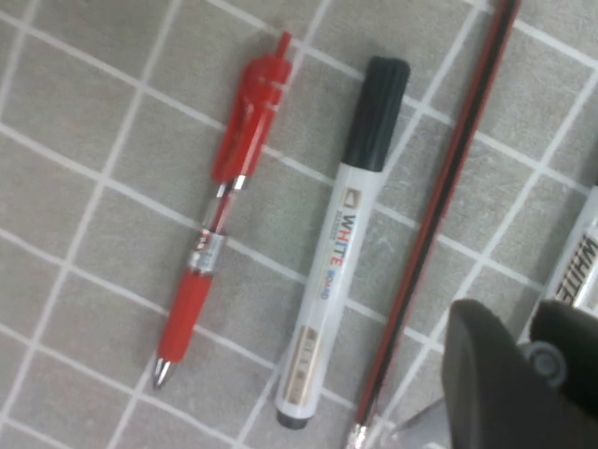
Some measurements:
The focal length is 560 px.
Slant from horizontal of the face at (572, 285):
14°
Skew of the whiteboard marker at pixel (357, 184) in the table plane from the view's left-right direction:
76°
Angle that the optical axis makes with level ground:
78°
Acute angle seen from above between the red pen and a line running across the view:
70°
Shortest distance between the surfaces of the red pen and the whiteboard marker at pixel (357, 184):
3 cm
